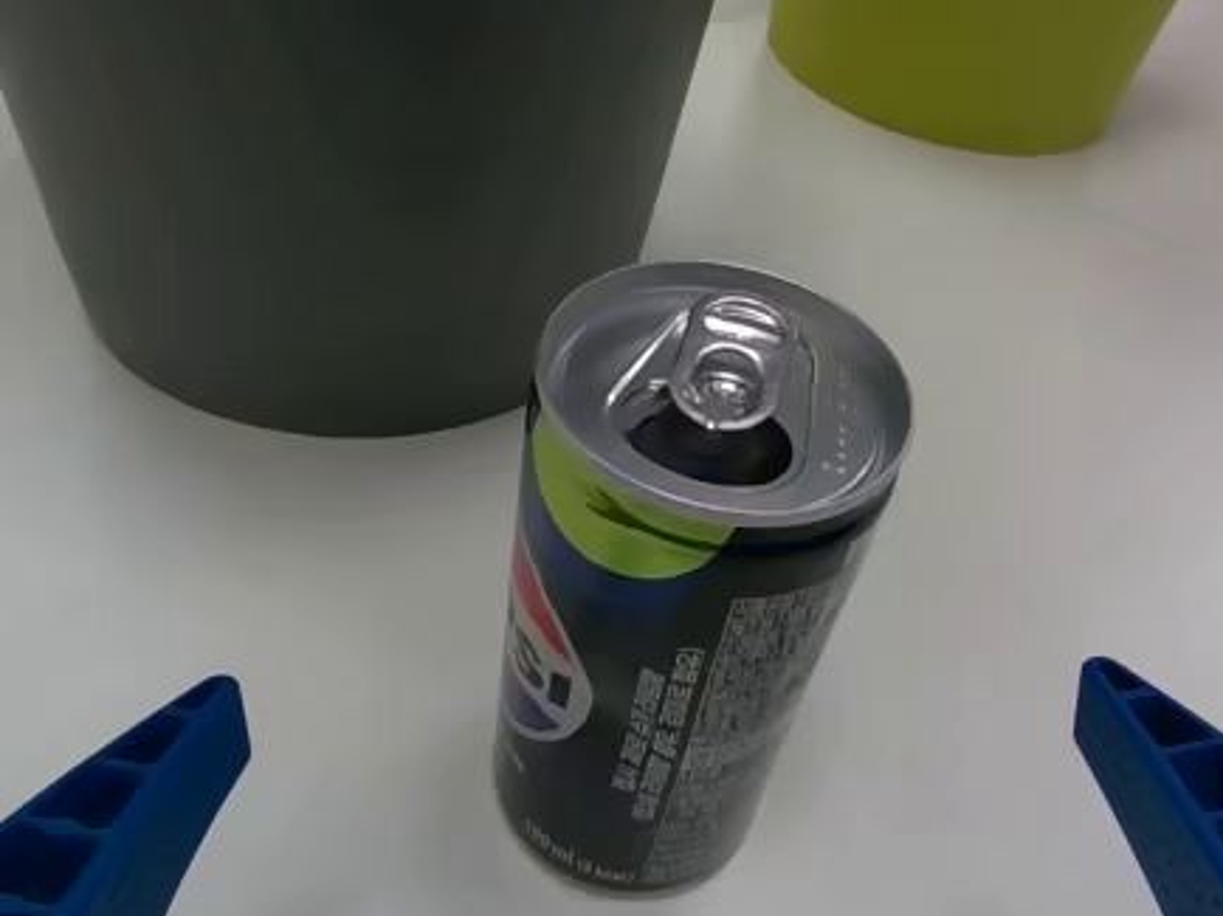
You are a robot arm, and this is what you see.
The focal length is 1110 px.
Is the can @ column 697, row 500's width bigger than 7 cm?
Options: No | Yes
No
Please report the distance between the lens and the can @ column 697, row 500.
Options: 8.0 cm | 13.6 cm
13.6 cm
